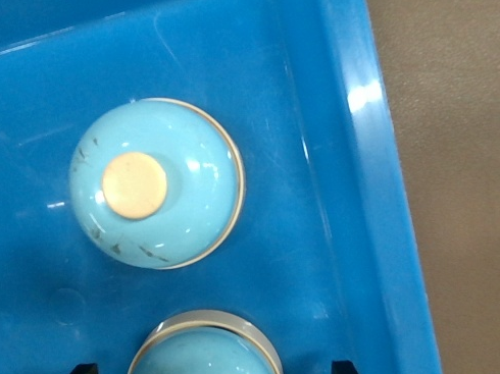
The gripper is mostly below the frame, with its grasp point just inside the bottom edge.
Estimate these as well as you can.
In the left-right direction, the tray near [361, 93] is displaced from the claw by 5 cm right.
